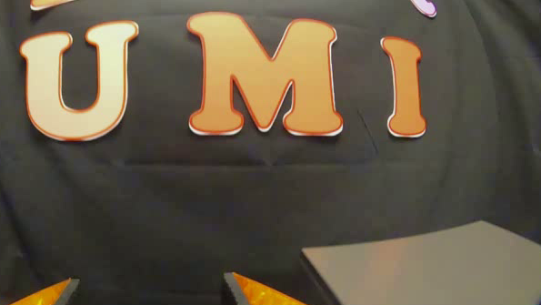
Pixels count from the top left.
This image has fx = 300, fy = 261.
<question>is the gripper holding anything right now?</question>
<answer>no, nothing that can be seen</answer>
<question>Quick one: depth of the black cloth wall located at (146, 206)?</question>
<answer>21.3 inches</answer>
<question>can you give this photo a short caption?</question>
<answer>cutout letters on a dark backdrop</answer>
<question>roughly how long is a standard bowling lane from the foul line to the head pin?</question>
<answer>it's about 18 meters, or 60 feet.</answer>
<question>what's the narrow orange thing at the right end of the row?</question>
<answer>a cutout letter i</answer>
